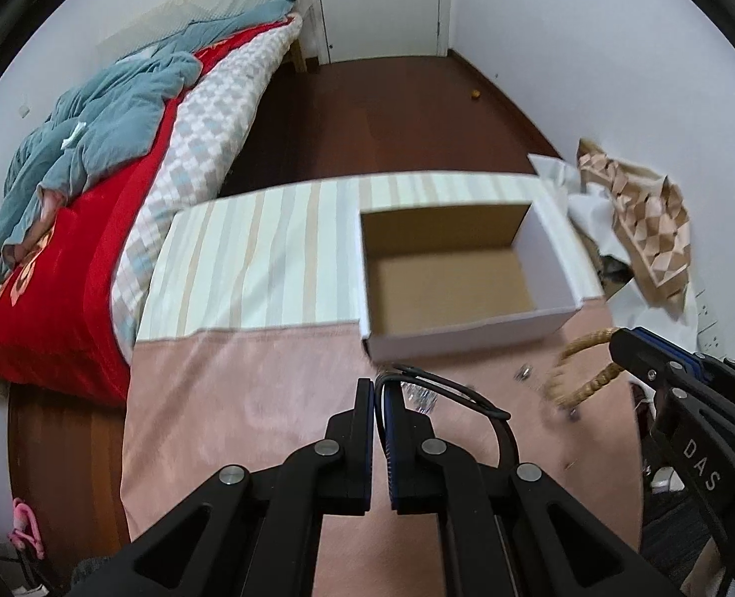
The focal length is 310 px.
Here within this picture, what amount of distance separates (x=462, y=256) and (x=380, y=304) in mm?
106

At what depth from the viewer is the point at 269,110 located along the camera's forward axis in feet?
4.593

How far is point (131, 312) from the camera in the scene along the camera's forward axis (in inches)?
12.28

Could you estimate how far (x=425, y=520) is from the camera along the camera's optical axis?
8.11 inches

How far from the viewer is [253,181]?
3.604 ft

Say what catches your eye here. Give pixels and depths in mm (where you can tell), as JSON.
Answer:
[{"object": "open white box", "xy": [473, 336], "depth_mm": 241}, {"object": "pink cloth", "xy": [254, 392], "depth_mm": 269}, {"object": "black band", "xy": [473, 400]}, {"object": "bead bracelet", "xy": [580, 366]}]

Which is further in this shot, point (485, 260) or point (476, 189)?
point (476, 189)

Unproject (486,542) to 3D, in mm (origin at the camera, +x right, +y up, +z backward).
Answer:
(24, -49, -44)

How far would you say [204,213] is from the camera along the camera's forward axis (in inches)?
15.51

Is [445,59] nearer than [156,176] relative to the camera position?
No

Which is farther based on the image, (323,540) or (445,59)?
(445,59)

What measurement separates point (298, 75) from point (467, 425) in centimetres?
225.9

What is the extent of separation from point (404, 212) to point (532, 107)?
4.336ft

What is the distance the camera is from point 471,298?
299 millimetres

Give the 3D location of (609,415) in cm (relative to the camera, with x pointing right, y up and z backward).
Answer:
(24.9, -11.9, -22.6)

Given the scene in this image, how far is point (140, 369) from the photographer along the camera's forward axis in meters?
0.285

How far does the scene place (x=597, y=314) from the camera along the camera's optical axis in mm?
278

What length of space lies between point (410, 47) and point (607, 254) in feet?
6.741
